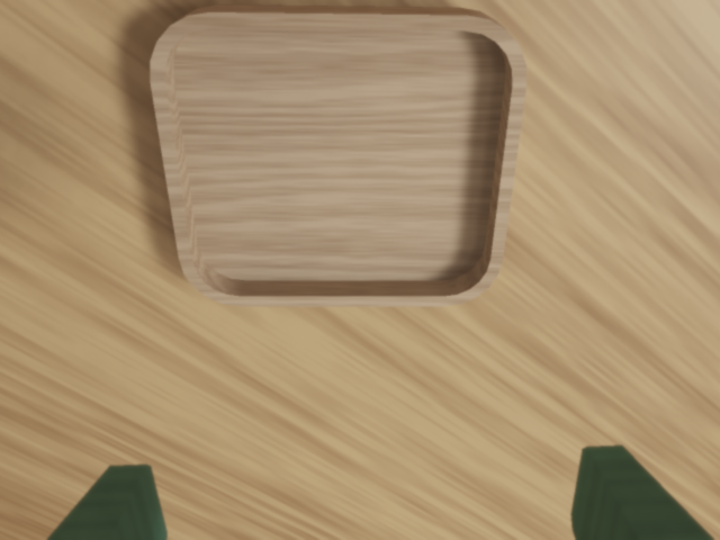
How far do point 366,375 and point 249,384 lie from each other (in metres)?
0.05

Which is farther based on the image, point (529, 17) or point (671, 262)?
point (671, 262)

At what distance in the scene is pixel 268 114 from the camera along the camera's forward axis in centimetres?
19.4

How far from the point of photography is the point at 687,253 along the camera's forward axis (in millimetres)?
223

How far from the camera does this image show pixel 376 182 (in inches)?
8.10

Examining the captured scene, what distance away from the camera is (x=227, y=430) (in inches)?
10.43

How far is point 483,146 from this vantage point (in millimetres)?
200

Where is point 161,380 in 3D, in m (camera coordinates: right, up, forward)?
(-0.077, -0.043, 0.251)

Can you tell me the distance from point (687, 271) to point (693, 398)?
63mm

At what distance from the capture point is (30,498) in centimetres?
28.5

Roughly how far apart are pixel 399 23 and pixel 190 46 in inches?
2.38

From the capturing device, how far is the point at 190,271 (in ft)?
0.69

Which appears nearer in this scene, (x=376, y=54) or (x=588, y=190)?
(x=376, y=54)

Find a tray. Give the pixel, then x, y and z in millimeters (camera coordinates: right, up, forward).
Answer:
(339, 152), at (-6, 37, 200)

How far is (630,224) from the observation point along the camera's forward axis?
8.54 inches

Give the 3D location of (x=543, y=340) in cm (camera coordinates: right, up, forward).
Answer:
(7.0, -2.7, 24.2)

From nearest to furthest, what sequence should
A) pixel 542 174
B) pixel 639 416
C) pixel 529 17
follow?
pixel 529 17, pixel 542 174, pixel 639 416

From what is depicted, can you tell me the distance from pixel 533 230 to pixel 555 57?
0.188 feet
